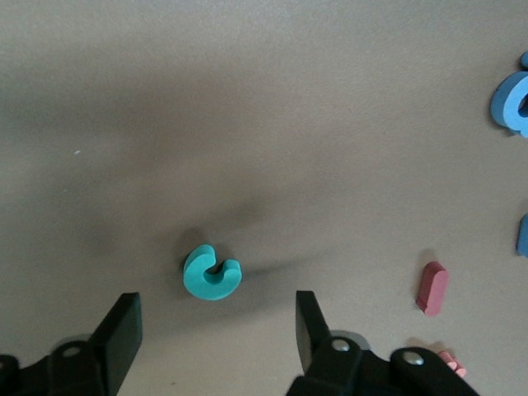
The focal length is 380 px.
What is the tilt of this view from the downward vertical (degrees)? Approximately 27 deg
